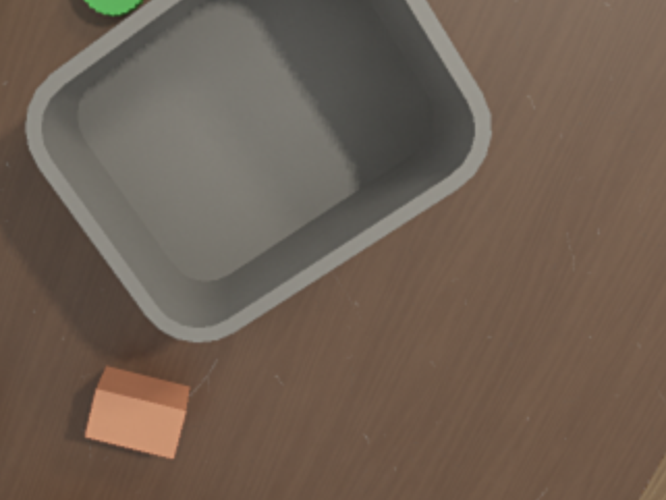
How far off is the point at (301, 208) from whoever took this picture?
[A] 45.9 cm [B] 99.7 cm
A

For this image, determine the depth of the point at (100, 235).
[A] 20.7 cm [B] 36.8 cm
B

Could you estimate how far the block at (137, 411) is from the camera?
[A] 79.1 cm [B] 44.1 cm [C] 142.0 cm
B

